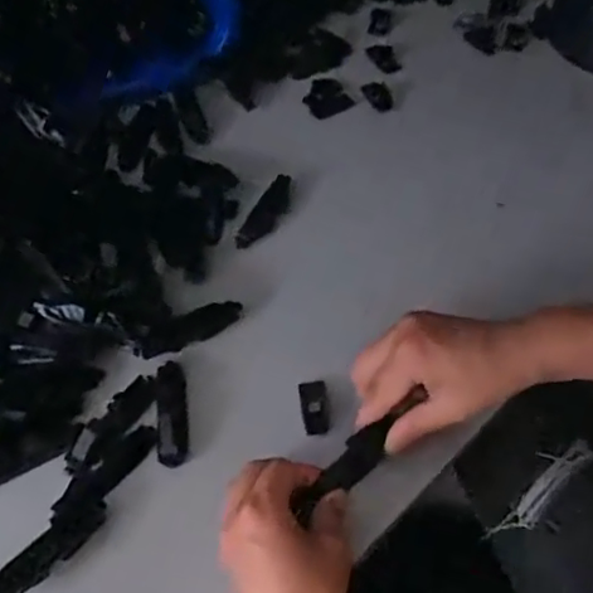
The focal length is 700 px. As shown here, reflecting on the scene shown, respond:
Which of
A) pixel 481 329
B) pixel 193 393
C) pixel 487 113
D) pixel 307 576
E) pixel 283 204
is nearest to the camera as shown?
pixel 307 576

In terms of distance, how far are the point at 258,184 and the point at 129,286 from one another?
146 mm

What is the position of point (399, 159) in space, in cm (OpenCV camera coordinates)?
(9.6, -12.5, 65.0)

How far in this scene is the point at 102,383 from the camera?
507mm

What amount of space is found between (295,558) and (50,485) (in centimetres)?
18.8

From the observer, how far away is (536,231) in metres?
0.626

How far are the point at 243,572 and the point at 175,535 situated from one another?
0.330ft

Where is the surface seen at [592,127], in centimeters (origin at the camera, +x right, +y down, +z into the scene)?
(28.0, -15.9, 65.4)

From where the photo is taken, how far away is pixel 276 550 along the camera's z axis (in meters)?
0.371

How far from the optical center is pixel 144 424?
0.474m

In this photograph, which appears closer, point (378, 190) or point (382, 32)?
point (378, 190)

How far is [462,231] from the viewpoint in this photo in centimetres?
62.2

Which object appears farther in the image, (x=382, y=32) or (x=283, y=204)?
(x=382, y=32)

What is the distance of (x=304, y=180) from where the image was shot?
61.9 cm

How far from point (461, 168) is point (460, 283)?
4.39 inches

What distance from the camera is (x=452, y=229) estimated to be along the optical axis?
0.623 metres

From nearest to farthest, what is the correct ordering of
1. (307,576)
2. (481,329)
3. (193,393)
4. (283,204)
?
(307,576) < (481,329) < (193,393) < (283,204)

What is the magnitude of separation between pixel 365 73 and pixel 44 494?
479mm

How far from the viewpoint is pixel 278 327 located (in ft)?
1.788

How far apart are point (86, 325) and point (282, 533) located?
0.762 feet

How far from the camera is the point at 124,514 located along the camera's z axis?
456 mm

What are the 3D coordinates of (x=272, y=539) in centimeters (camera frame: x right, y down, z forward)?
(-1.2, 13.1, 37.3)
